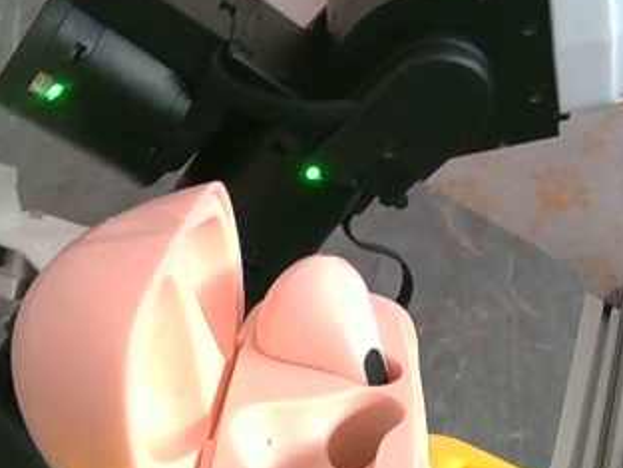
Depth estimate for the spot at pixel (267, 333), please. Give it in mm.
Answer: The camera is 86 millimeters from the spot at pixel (267, 333).
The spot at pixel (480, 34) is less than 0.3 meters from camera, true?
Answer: Yep.
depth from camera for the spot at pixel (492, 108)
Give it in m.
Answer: Somewhere near 0.229 meters.
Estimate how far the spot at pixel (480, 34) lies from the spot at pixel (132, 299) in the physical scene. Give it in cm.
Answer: approx 17.3 centimeters
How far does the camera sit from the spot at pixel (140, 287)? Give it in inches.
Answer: 2.6 inches from the camera.
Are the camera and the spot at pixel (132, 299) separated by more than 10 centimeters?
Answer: Nope.
